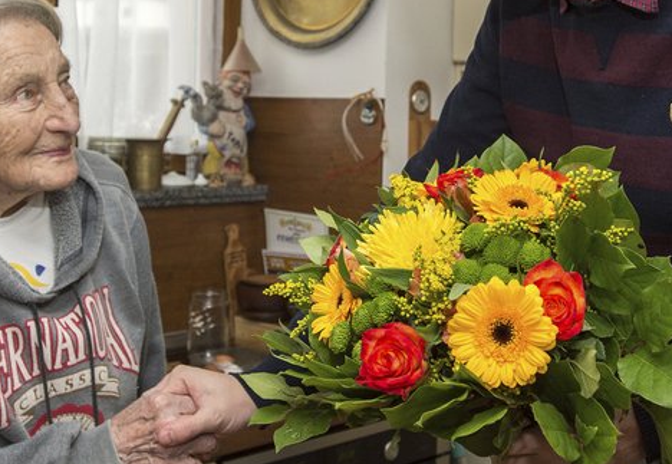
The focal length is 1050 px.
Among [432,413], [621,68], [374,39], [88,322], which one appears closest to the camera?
[432,413]

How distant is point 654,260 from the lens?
97 centimetres

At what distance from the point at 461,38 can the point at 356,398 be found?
1.99m

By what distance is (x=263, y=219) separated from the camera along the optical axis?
295cm

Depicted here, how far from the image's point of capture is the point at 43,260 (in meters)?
1.59

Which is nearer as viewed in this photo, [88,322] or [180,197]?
[88,322]

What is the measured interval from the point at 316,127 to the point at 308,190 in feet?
0.57

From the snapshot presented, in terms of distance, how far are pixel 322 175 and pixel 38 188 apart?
4.39ft

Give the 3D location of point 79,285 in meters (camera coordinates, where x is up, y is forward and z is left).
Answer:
(-0.08, 1.61, 0.39)

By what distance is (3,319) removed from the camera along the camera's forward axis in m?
1.49

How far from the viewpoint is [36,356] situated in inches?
59.8

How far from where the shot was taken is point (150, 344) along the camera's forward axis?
1.77 metres

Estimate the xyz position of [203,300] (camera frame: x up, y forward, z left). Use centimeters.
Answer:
(-17, 265, 33)

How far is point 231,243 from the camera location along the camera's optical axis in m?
2.83

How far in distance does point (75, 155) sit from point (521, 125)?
70 cm

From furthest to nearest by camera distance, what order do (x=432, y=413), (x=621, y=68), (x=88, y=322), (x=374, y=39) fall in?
1. (x=374, y=39)
2. (x=88, y=322)
3. (x=621, y=68)
4. (x=432, y=413)

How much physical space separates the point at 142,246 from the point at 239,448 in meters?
0.52

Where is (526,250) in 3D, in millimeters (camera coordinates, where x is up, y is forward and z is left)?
(-15, 949, -169)

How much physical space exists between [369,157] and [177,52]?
2.09ft

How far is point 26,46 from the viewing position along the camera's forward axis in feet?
5.01

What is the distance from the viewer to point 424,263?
960 mm

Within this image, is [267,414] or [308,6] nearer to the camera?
[267,414]

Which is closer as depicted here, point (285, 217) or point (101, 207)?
point (101, 207)
